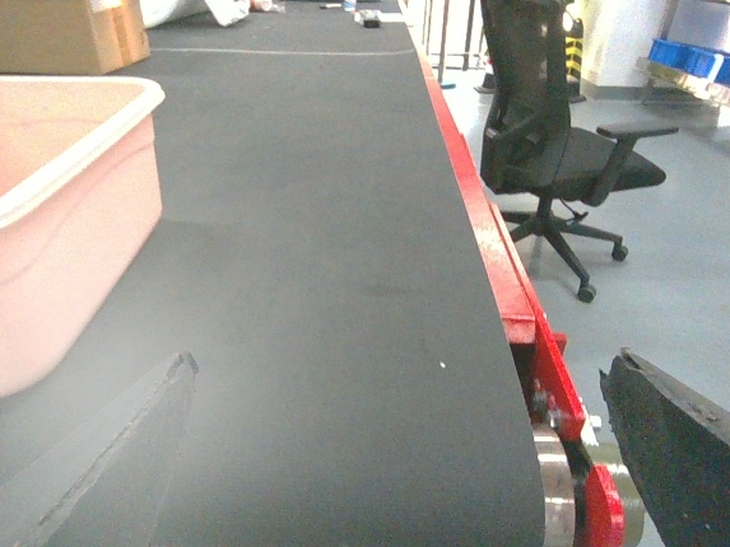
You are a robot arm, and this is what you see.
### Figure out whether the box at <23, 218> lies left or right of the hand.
left

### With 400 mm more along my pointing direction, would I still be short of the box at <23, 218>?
no

